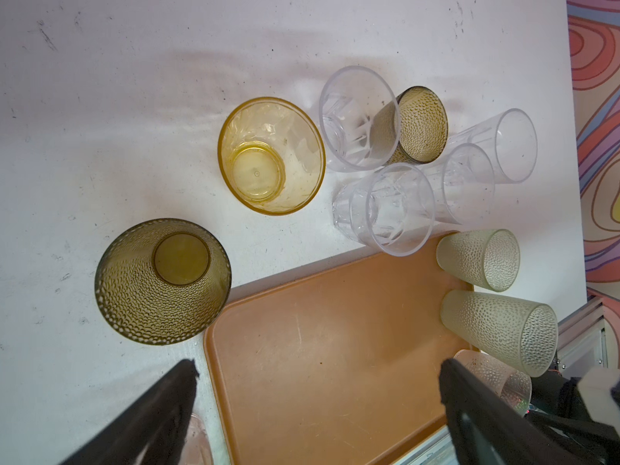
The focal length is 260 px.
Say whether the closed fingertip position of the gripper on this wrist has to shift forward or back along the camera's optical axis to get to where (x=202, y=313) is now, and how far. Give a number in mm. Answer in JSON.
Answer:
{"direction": "forward", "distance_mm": 104}

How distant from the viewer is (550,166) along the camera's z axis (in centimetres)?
48.1

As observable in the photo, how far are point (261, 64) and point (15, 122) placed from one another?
0.694ft

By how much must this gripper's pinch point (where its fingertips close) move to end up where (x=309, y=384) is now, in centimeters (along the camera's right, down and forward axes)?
(-0.3, 12.0, 21.8)

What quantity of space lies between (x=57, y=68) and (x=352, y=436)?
0.472m

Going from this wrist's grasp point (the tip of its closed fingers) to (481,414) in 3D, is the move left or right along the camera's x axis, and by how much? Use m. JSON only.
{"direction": "right", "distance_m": 0.044}

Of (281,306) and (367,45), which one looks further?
(367,45)

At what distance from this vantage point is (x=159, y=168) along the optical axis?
0.815 feet

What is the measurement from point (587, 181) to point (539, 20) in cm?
33.6

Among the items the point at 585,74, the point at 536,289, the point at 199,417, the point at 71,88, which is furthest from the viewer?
the point at 585,74

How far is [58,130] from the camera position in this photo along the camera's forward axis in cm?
22.1

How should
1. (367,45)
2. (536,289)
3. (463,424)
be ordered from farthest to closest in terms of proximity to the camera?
(536,289)
(367,45)
(463,424)

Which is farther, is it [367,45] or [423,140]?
[367,45]

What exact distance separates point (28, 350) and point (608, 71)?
0.943 metres

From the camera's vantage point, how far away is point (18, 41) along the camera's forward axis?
0.210 metres

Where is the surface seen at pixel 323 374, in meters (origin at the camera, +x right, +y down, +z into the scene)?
(0.017, 0.161, 0.319)

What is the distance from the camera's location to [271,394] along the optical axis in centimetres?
29.7

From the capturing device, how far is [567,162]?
1.643 feet

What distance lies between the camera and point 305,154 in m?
0.233

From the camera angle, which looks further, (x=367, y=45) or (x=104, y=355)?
(x=367, y=45)

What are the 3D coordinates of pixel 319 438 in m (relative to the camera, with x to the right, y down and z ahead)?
(0.013, 0.236, 0.322)

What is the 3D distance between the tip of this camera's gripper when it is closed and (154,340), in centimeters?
12.8

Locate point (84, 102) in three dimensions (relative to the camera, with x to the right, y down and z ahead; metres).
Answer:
(-0.192, -0.104, 0.226)

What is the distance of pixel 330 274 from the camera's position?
0.317 metres

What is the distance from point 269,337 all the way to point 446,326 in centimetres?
27.0

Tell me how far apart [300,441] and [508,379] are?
10.90 inches

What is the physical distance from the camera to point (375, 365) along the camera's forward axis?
1.140 ft
